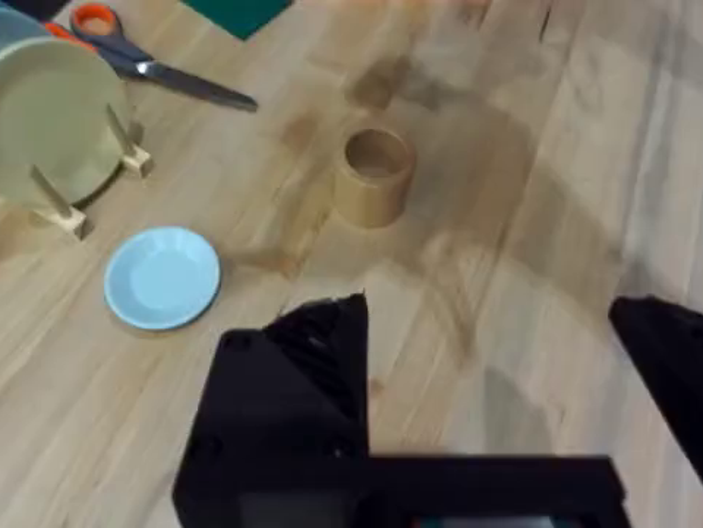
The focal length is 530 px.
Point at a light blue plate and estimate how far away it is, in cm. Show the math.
Pixel: (163, 269)
Edge pixels: (106, 278), (220, 278)
Size in the image = 220 - 106 = 114 px
Real size: about 7.8 cm
Depth = focal length * real size / size in the image = 530 * 7.8 / 114 = 36.3 cm
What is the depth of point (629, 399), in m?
0.376
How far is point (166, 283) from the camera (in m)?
0.383
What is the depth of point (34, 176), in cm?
34.7
